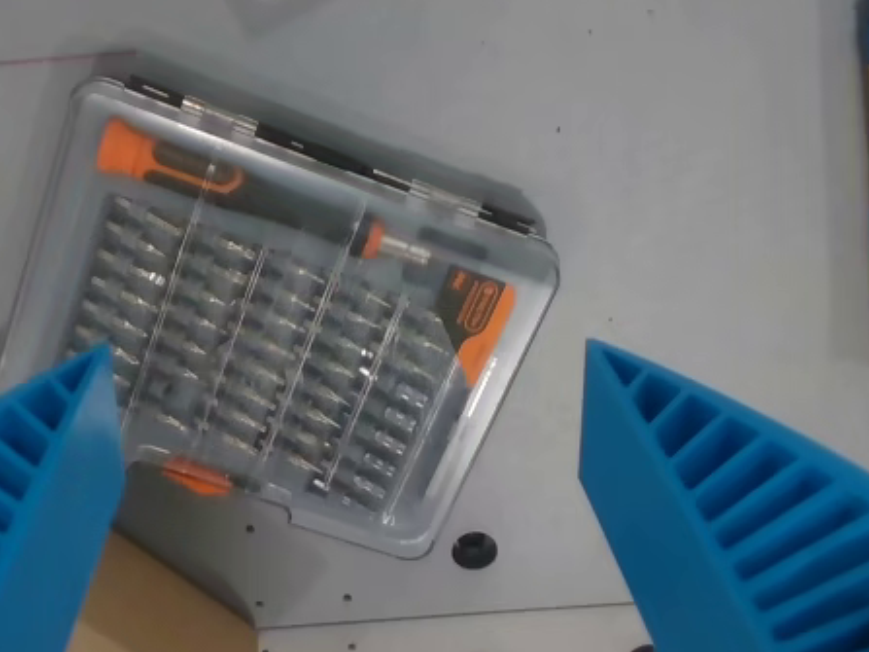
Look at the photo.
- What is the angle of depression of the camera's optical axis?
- About 67 degrees
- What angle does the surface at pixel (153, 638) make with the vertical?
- About 0 degrees
